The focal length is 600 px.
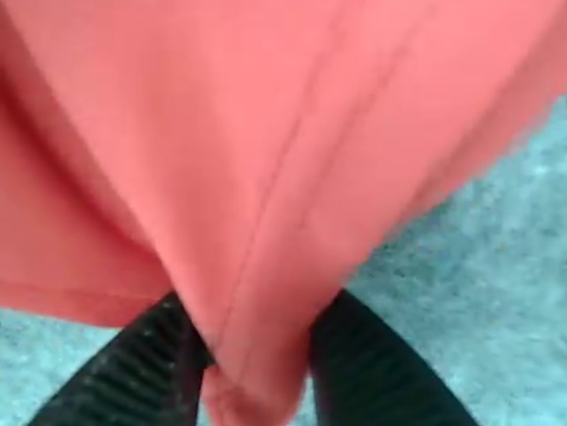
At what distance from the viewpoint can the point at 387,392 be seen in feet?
0.312

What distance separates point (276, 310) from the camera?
0.115 metres

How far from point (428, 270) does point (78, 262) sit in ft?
0.224

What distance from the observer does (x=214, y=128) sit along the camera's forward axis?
103mm

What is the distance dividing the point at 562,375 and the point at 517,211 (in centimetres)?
4.3

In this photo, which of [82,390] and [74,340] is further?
[74,340]

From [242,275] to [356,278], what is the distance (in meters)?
0.022

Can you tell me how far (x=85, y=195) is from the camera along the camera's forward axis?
115 millimetres

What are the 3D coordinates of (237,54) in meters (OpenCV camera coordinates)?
(-0.007, -0.025, 0.097)

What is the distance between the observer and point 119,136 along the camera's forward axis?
10.5 cm

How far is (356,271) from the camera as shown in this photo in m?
0.116

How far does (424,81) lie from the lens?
92 millimetres

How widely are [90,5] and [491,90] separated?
0.064 metres

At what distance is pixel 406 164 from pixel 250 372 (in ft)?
0.177

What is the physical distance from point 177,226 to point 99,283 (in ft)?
0.075

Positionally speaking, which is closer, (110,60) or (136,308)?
(110,60)

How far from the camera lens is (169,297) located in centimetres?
11.7

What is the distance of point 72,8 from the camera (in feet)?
0.314

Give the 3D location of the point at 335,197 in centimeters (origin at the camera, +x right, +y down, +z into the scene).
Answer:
(0.9, -0.3, 10.3)

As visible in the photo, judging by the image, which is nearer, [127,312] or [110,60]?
[110,60]

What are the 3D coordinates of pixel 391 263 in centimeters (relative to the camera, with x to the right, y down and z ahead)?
(2.1, 1.0, 11.5)
